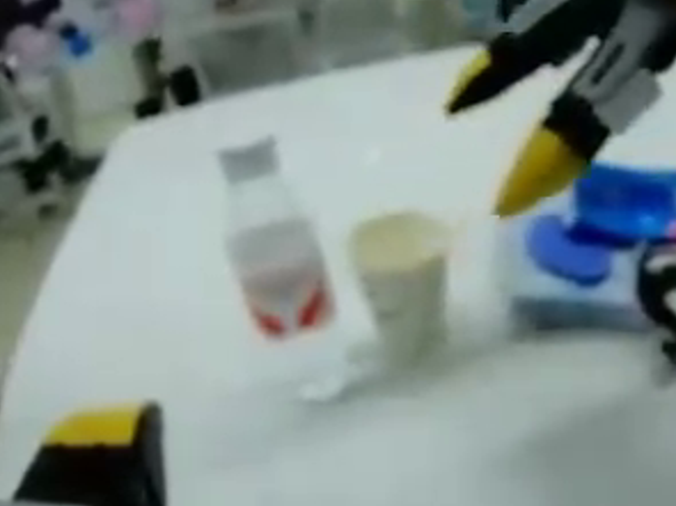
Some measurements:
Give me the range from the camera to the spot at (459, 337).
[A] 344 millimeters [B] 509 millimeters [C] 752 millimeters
A
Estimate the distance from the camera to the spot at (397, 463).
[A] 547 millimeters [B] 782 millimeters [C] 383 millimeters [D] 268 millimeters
D
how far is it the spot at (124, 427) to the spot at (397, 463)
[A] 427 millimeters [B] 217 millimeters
B
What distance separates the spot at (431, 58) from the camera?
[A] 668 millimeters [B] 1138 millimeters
B
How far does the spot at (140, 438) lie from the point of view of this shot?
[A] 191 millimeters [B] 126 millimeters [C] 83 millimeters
C
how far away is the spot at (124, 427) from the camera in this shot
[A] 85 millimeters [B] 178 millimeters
A
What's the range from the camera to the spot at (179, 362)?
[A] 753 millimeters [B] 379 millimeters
B
